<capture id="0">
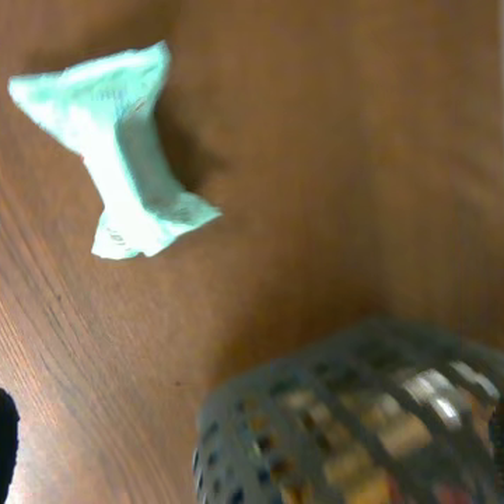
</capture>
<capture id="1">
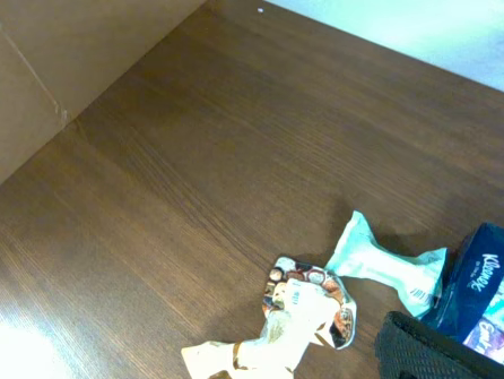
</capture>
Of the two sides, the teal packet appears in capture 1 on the right.
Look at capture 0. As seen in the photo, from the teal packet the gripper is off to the right.
